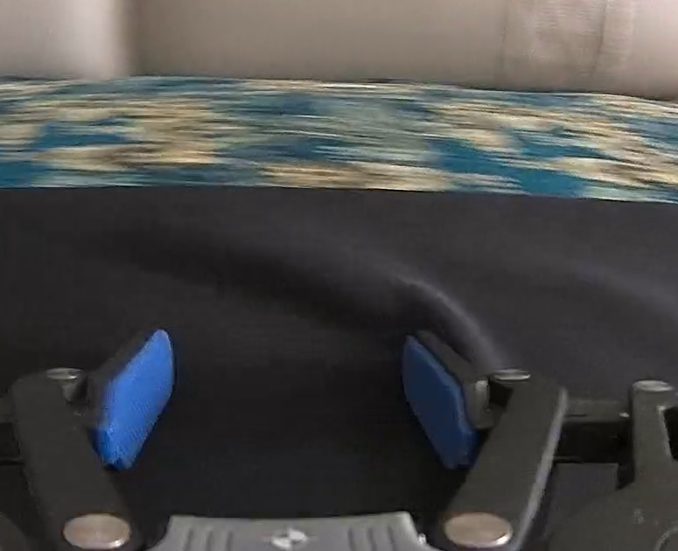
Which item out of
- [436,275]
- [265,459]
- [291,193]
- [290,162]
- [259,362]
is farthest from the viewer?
[290,162]

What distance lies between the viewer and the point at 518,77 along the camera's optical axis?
0.471 meters

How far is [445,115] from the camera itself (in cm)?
33.7

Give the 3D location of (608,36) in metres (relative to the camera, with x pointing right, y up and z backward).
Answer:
(0.215, 0.180, -0.457)

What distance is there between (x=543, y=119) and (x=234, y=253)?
0.745 ft

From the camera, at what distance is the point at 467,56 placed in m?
0.464

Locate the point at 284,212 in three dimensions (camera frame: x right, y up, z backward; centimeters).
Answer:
(-1.6, 1.9, -19.8)

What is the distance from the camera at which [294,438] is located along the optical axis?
0.458ft

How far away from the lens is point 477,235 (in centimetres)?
21.6

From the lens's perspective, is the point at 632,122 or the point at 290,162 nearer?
the point at 290,162

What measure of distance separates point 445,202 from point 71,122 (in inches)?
8.02

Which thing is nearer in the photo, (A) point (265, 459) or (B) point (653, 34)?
(A) point (265, 459)

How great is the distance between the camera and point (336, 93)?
0.376 meters

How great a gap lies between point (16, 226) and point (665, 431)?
18.7 cm

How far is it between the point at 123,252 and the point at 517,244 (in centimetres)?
12.7

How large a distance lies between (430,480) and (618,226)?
0.457ft

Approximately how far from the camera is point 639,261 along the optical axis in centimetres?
21.3

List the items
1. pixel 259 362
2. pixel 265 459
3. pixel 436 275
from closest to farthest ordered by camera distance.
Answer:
pixel 265 459 → pixel 259 362 → pixel 436 275

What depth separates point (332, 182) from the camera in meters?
0.259

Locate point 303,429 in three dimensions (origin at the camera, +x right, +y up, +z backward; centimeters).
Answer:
(-0.8, -3.4, -14.2)

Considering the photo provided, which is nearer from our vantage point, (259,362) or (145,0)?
(259,362)

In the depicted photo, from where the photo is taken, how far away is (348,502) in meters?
0.128

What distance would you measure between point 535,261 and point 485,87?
1.008 ft
